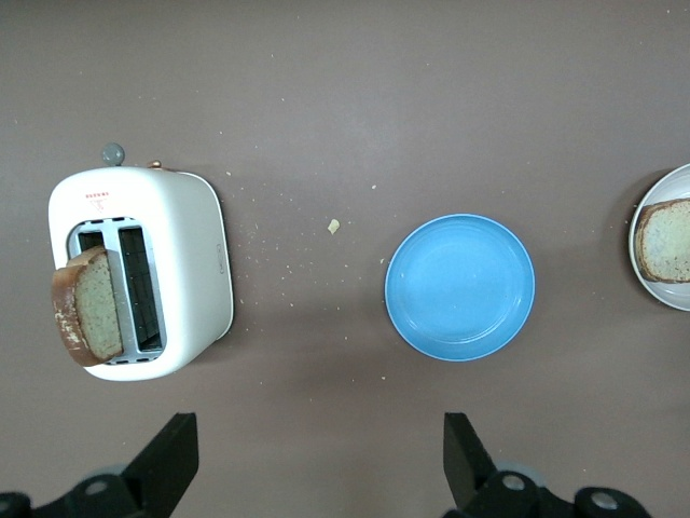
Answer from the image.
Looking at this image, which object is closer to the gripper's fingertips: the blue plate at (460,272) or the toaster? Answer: The toaster
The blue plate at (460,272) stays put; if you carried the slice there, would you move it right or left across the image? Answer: Right
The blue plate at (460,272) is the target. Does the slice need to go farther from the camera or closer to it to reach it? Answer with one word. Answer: Farther
